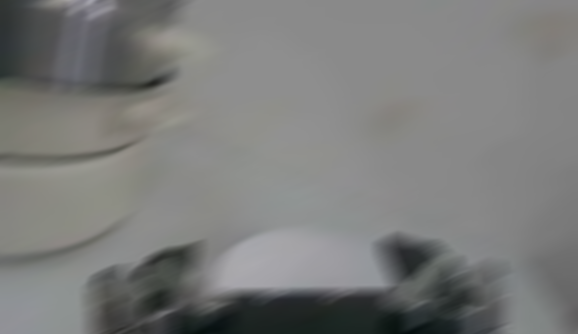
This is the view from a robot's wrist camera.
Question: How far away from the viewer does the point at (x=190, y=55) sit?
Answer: ~353 mm.

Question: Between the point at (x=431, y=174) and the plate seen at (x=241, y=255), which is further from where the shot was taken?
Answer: The point at (x=431, y=174).

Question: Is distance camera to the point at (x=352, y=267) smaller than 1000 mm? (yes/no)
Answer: Yes.

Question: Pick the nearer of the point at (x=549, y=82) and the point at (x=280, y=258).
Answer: The point at (x=280, y=258).

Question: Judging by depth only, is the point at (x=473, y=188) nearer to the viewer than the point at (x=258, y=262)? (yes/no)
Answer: No.

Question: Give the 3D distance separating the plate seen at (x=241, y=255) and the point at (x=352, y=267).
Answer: ~140 mm.

